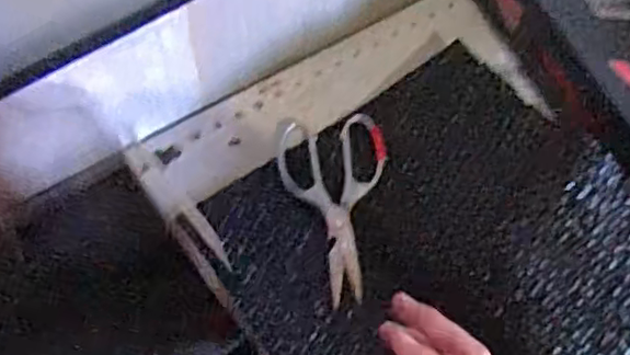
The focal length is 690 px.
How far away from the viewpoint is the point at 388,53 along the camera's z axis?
789mm

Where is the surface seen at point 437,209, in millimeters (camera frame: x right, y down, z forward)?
(116, 31, 659)

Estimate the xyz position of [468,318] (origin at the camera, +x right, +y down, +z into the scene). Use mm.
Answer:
(132, 121, 597)

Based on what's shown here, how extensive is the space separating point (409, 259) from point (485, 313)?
3.51 inches

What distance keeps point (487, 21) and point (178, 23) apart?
1.151 feet

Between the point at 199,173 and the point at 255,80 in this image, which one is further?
the point at 255,80

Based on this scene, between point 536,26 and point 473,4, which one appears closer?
point 536,26

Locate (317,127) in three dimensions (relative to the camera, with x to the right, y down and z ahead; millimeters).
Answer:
(2, -53, 737)

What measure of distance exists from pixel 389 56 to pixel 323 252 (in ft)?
0.82

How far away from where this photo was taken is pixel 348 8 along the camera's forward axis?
2.582 ft

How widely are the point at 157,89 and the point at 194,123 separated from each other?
0.06 metres

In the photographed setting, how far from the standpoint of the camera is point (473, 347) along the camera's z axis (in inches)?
13.60

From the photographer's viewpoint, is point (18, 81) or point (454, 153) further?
point (454, 153)

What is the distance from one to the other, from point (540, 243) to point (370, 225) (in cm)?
16.1

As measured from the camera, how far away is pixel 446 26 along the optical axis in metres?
0.80

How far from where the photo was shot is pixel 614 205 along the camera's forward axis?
59.0cm

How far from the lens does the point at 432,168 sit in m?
0.69

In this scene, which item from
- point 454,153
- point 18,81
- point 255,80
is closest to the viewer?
point 18,81

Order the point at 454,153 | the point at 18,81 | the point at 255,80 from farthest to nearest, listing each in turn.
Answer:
the point at 255,80
the point at 454,153
the point at 18,81

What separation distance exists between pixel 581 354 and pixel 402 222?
0.644ft

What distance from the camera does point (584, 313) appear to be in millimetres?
564

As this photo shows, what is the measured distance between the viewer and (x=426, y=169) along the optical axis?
0.69 metres

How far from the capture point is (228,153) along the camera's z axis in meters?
0.73
